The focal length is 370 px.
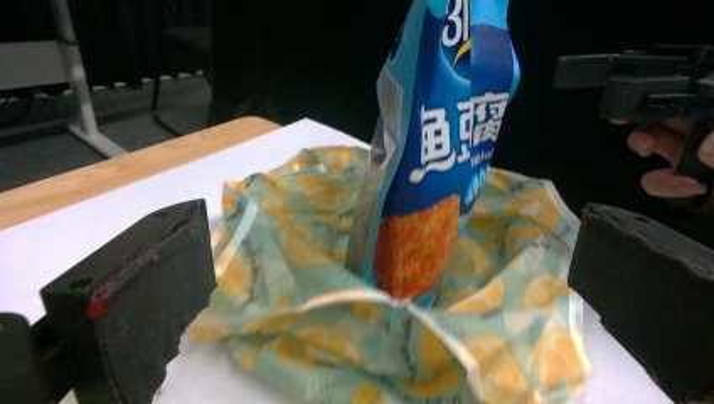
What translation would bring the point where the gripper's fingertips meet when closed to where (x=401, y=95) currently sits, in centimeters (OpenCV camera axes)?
(1.2, -5.9, 6.8)

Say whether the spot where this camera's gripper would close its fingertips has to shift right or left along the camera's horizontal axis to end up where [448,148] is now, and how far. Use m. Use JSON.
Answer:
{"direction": "right", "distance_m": 0.042}

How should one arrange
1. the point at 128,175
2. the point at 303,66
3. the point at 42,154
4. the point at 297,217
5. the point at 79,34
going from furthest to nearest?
the point at 79,34 > the point at 42,154 > the point at 303,66 > the point at 128,175 > the point at 297,217

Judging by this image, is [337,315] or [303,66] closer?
[337,315]

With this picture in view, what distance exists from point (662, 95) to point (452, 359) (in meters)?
0.189

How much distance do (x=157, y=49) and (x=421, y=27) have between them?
231.8 cm

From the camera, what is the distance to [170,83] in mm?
2166

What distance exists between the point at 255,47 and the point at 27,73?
0.807 metres

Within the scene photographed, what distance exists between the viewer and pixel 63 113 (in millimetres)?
1650

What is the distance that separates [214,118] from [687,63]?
4.787 feet

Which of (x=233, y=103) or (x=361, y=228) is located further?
(x=233, y=103)

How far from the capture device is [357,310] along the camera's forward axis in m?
0.210

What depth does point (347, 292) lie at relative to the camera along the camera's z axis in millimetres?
183

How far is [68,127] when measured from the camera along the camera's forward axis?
1.522m

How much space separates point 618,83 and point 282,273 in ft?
0.720

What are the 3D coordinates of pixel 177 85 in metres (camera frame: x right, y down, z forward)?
(-1.063, -0.698, 2.172)

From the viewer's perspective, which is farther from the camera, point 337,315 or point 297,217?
point 297,217

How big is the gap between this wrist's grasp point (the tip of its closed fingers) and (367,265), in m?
0.105

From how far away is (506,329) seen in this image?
0.607 ft

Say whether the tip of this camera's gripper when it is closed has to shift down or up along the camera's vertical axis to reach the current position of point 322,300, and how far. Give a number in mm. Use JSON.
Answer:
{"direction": "down", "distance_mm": 44}

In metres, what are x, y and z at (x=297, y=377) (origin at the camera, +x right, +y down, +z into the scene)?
(-0.032, 0.097, 0.200)

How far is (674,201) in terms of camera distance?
0.873ft

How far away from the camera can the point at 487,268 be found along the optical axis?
29.9 centimetres

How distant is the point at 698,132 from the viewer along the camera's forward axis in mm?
239

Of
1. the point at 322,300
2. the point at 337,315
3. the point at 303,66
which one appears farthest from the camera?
the point at 303,66

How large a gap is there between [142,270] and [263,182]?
24.3 cm

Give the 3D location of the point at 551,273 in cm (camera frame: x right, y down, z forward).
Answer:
(14.2, 5.2, 26.3)
